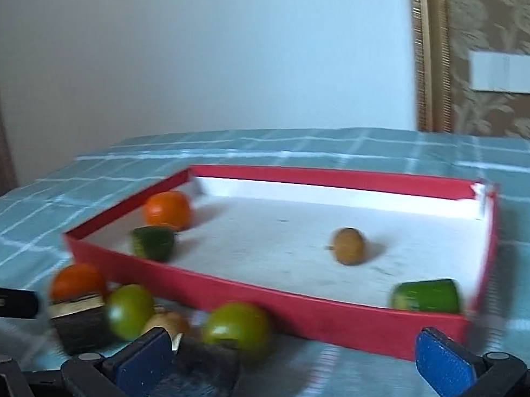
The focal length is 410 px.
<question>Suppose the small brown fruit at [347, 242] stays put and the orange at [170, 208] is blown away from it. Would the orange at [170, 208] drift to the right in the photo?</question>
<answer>no</answer>
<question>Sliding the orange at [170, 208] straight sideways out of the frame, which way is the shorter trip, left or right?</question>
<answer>left</answer>
